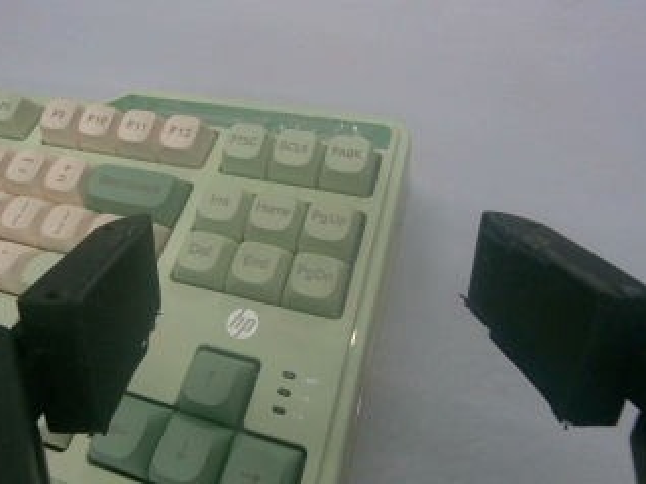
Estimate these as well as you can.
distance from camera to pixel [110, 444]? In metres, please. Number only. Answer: 0.110
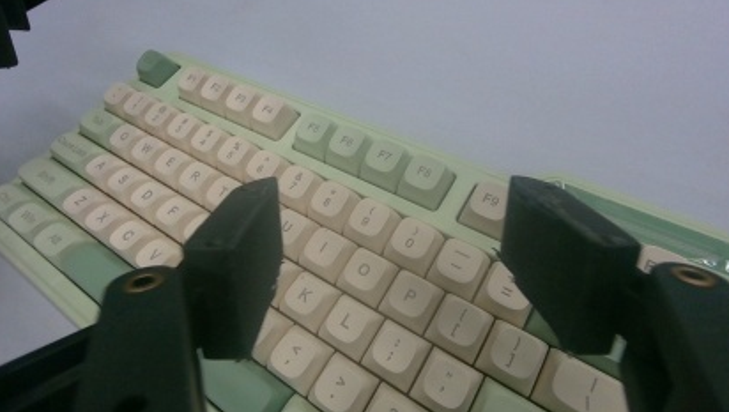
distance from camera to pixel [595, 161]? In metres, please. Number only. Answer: 0.194
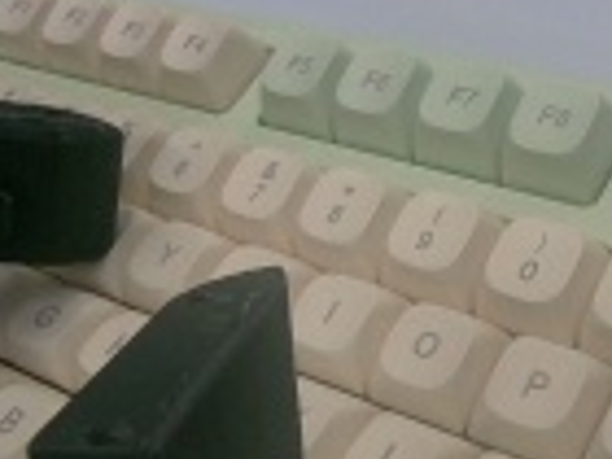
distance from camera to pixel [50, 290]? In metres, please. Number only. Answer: 0.188
